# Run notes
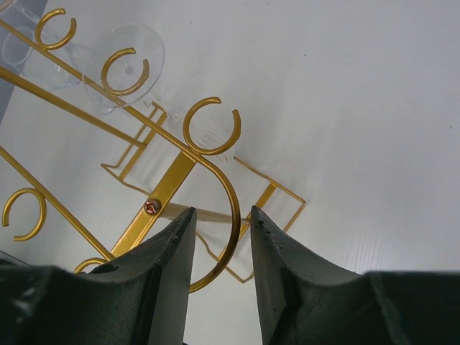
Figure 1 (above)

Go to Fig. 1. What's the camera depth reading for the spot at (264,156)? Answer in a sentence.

The depth at the spot at (264,156) is 489 mm.

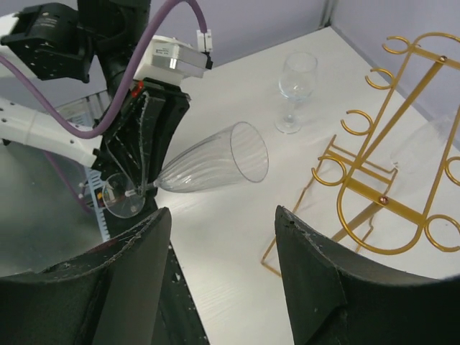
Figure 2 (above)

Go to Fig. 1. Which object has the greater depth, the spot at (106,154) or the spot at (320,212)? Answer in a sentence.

Of the spot at (106,154) and the spot at (320,212), the more remote from the camera is the spot at (106,154).

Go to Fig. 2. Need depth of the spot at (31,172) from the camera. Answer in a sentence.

The spot at (31,172) appears at a camera distance of 686 mm.

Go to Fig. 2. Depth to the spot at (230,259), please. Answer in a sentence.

From the lens, the spot at (230,259) is about 572 mm away.

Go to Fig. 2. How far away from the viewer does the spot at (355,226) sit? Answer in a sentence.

From where the picture was taken, the spot at (355,226) is about 332 mm away.

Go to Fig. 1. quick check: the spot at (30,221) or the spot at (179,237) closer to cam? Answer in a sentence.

Of the spot at (30,221) and the spot at (179,237), nearest the camera position is the spot at (179,237).

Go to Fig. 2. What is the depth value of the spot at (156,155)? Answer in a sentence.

The distance between the lens and the spot at (156,155) is 328 mm.

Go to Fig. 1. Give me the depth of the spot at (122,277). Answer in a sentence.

By my estimate, the spot at (122,277) is 63 mm from the camera.

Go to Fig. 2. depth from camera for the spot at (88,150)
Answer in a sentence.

From where the picture was taken, the spot at (88,150) is about 513 mm away.

